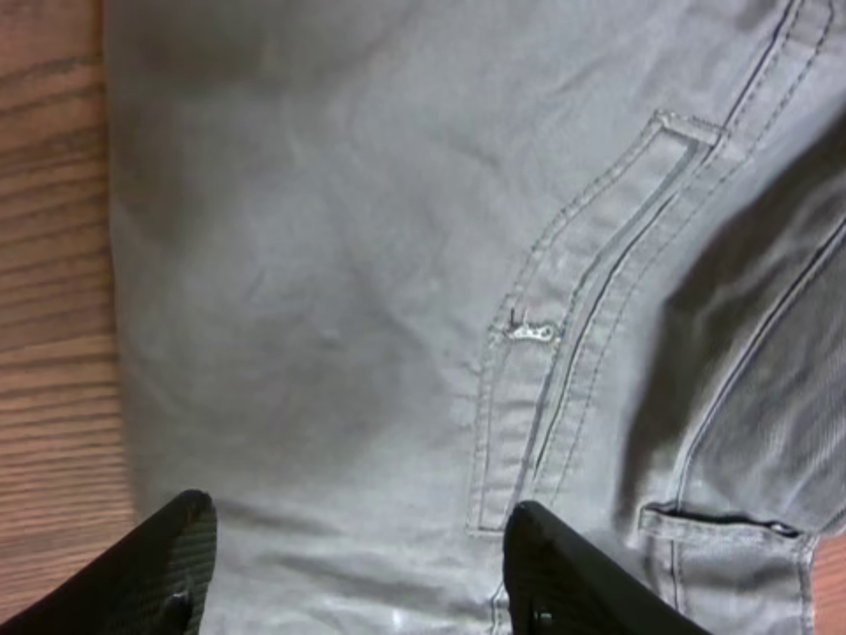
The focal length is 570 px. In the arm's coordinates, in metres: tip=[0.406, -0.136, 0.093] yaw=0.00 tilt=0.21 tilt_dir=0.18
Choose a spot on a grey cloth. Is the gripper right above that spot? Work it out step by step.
Grey cloth: at (381, 265)
Where the gripper would land: (298, 297)
Error right in the picture ≈ 0.027 m
Error up in the picture ≈ 0.009 m
Picture right, in the arm's axes = (cos(yaw), sin(yaw)) = (cos(0.00), sin(0.00)) = (1.000, 0.000)
Picture up, in the arm's axes = (-sin(yaw), cos(yaw)) = (0.000, 1.000)
Move = error right · picture right + error up · picture up = 0.027 · (1.000, 0.000) + 0.009 · (0.000, 1.000) = (0.027, 0.009) m
Target = tip + move = (0.406, -0.136) + (0.027, 0.009) = (0.433, -0.127) m
Distance to move = √(0.027² + 0.009²) = 0.028 m
Lined up (within 0.02 m)? 0.028 ≥ 0.02, so no
